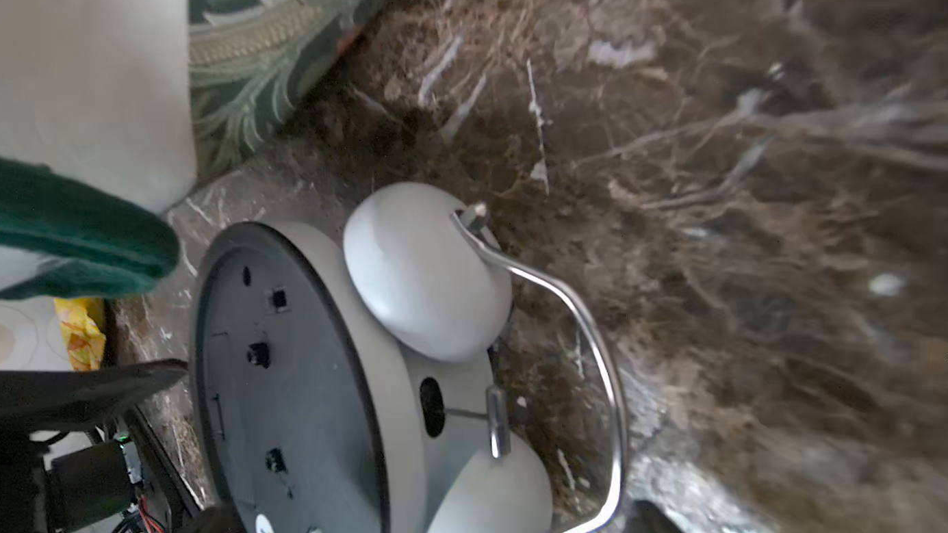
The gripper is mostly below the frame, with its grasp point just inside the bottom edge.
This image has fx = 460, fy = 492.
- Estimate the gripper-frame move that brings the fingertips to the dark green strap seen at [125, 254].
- 7.9cm left, 3.8cm up, 4.4cm forward
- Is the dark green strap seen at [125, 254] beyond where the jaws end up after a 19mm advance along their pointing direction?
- yes
